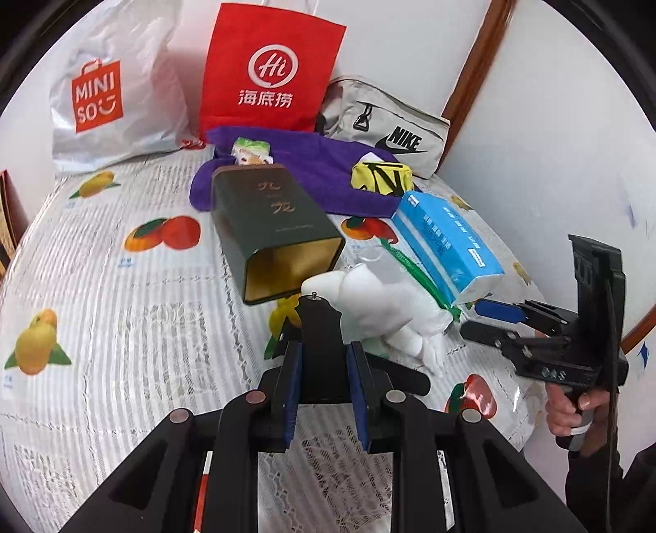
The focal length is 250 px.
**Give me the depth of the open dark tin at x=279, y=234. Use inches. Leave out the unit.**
6.6

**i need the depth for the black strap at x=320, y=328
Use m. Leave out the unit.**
0.130

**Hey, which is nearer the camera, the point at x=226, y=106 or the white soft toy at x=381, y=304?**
white soft toy at x=381, y=304

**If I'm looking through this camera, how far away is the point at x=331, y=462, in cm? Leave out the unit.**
13.5

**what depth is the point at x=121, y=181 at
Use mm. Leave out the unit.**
242

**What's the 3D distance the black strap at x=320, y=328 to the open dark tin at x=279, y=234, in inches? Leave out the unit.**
2.9

